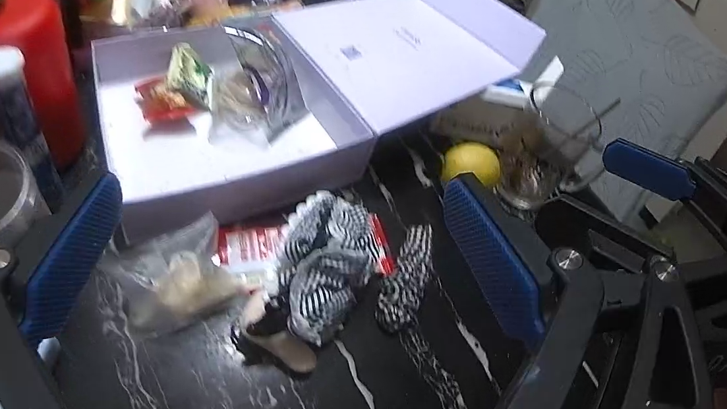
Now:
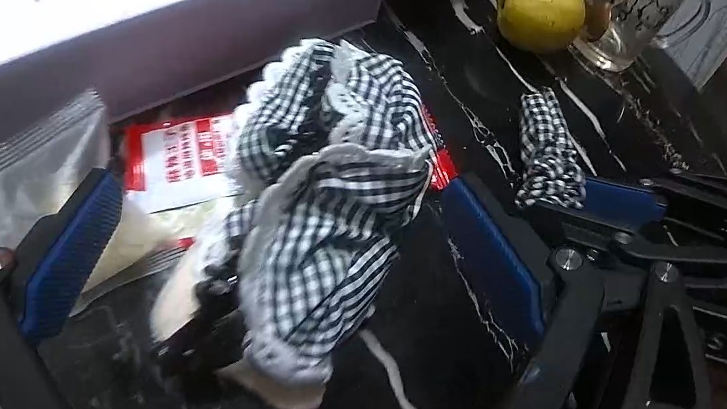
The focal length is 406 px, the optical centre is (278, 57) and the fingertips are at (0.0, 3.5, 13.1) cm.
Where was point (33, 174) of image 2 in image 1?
[179, 251]
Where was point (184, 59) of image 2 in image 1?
[253, 198]
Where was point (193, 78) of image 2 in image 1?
[254, 207]
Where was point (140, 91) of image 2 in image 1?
[226, 212]
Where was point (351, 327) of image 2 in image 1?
[331, 325]
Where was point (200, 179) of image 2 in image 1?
[259, 260]
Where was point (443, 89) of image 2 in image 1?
[397, 221]
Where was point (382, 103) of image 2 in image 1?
[353, 231]
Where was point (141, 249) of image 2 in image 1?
[228, 292]
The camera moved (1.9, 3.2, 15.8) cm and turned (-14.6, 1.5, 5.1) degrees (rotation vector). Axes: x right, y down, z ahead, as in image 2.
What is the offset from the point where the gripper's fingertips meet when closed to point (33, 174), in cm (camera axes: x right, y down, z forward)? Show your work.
Same point in image 1: (179, 251)
Lens distortion: too large to triangulate
Estimated depth ≈ 11.5 cm
Right of the camera ≈ -8.3 cm
Down from the camera ≈ 4.0 cm
From the fingertips = (right, down, depth) − fingertips = (-8.3, 4.0, 11.5) − (0.0, 3.5, 13.1) = (-8.3, 0.5, -1.6) cm
Would closing now pinch that exact spot? no
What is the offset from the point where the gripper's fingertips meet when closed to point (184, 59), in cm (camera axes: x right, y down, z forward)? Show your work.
Same point in image 1: (253, 198)
Lens distortion: small
Without the rotation = (253, 198) rotated by (14.6, -1.5, -5.1) degrees = (251, 92)
Shift in x = 251 − 184 = 67 px
Pixels from centre = 251 − 278 = -27 px
Depth = (focal length × move right − pixels from centre × move ahead) ÷ shift = (406 × 1.9 − (-27) × 15.8) ÷ 67 = (771.4 − (-426.6)) ÷ 67 = 1198 ÷ 67 = 17.9 cm
Right of the camera ≈ -4.3 cm
Down from the camera ≈ 0.1 cm
From the fingertips = (right, down, depth) − fingertips = (-4.3, 0.1, 17.9) − (0.0, 3.5, 13.1) = (-4.3, -3.4, 4.8) cm
Would closing now pinch that exact spot? no
